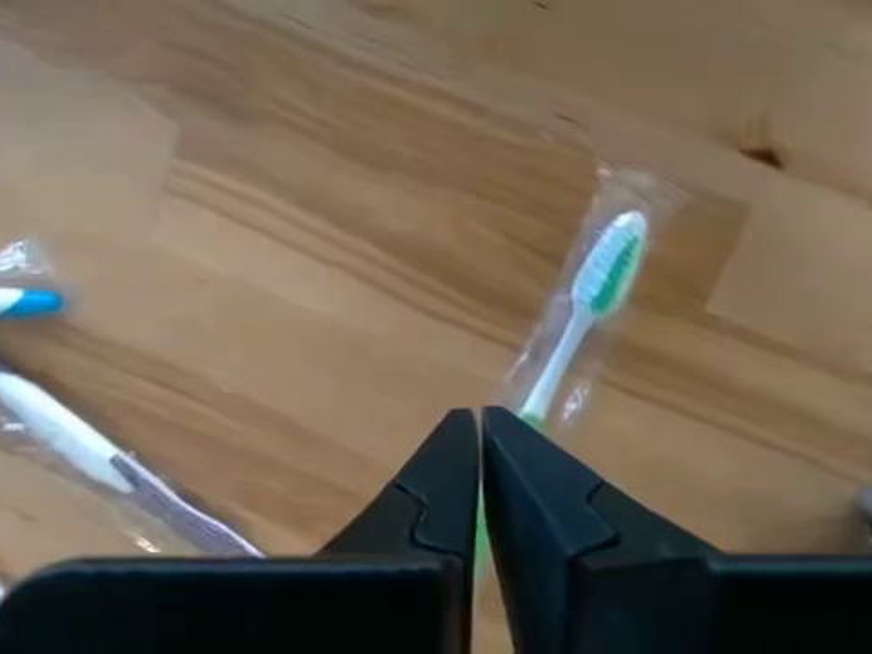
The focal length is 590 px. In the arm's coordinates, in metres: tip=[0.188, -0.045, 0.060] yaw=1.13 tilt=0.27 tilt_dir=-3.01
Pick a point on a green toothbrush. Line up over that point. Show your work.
Green toothbrush: pixel (582, 311)
Where the gripper would land: (500, 357)
Offset right in the picture ≈ 0.024 m
Offset up in the picture ≈ 0.015 m
Picture right, in the arm's axes = (cos(yaw), sin(yaw)) = (cos(1.13), sin(1.13)) = (0.427, 0.904)
Picture up, in the arm's axes = (-sin(yaw), cos(yaw)) = (-0.904, 0.427)
Move = offset right · picture right + offset up · picture up = 0.024 · (0.427, 0.904) + 0.015 · (-0.904, 0.427) = (-0.003, 0.028) m
Target = tip + move = (0.188, -0.045) + (-0.003, 0.028) = (0.185, -0.017) m
Length of the move = √((-0.003)² + 0.028²) = 0.028 m
Already lined up (within 0.02 m)? 0.028 ≥ 0.02, so no
